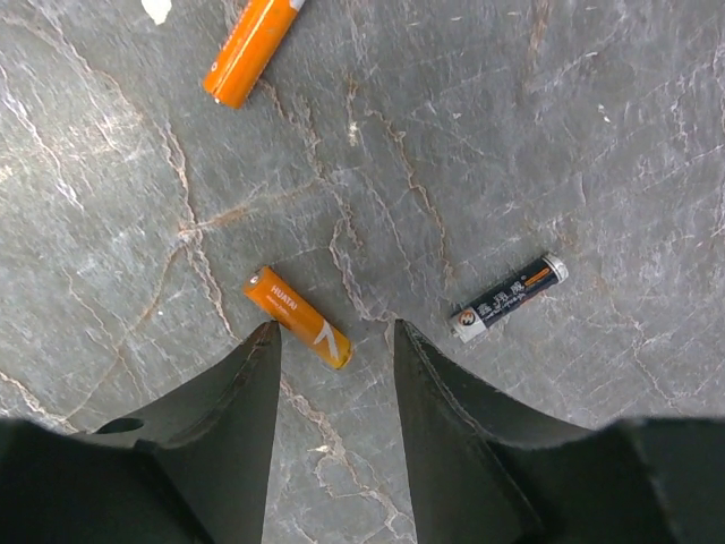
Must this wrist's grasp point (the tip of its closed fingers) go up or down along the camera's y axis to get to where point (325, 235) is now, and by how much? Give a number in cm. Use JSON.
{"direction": "up", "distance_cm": 2.9}

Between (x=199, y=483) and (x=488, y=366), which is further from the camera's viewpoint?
(x=488, y=366)

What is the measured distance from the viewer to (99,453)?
0.042 meters

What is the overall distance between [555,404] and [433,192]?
122 millimetres

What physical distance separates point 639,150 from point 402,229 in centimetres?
8.0

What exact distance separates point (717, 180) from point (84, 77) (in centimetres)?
19.8

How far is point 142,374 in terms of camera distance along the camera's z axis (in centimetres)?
15.4

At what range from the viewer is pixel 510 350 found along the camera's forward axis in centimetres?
19.1

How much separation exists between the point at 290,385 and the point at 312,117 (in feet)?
0.305

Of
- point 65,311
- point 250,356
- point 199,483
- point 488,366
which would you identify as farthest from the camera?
point 488,366

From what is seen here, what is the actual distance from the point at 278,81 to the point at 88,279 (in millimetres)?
76

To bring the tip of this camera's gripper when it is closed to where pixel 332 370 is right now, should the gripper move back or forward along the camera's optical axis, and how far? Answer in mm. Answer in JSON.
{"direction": "forward", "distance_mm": 24}

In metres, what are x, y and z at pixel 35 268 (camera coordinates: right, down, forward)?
(-0.089, -0.001, 0.129)

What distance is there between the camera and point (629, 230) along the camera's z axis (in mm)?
175

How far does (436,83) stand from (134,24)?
0.248 ft

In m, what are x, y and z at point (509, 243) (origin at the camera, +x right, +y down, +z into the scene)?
(0.048, -0.010, 0.164)

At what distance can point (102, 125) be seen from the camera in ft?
0.380

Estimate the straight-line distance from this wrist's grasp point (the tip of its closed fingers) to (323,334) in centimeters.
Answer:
0.7

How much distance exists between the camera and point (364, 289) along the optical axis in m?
0.159

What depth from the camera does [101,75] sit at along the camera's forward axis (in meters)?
0.111

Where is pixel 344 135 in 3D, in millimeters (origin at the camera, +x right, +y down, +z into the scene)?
(-5, -37, 132)

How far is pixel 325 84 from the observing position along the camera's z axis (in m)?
0.125

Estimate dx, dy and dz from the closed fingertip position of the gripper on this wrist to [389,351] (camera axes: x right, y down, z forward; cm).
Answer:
(1.7, 1.1, 2.6)

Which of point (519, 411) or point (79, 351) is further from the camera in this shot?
point (79, 351)

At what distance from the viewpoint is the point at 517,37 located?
0.131 metres

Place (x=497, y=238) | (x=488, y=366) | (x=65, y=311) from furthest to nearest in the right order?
(x=488, y=366)
(x=497, y=238)
(x=65, y=311)
